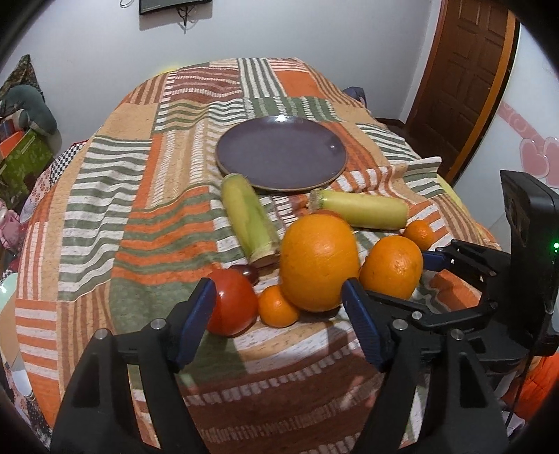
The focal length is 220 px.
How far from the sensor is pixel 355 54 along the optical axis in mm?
1172

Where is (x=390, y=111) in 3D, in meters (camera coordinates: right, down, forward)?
(1.128, -1.168, 1.762)

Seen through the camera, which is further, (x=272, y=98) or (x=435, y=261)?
(x=272, y=98)

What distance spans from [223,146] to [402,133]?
2.205 meters

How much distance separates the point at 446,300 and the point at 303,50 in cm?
154.0

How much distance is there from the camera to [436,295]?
0.168 metres

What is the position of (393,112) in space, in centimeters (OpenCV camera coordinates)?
(118.6, -117.2, 178.7)

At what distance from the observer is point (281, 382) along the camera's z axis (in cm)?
11.4

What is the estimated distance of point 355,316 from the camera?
9.2 cm

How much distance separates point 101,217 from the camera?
212 millimetres

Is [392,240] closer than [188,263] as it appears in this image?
Yes

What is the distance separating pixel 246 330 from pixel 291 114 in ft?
1.379

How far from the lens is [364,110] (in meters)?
0.514

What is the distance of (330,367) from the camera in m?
0.126

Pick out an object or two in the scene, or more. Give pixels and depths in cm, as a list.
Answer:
- purple plate (281, 157): 29.6 cm
- tomato (232, 302): 13.6 cm
- bed quilt (140, 217): 22.4 cm

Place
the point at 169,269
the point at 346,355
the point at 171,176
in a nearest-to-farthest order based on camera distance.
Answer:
the point at 346,355
the point at 169,269
the point at 171,176

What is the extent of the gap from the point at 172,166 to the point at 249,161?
12.4 centimetres

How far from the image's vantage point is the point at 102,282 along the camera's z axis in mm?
147
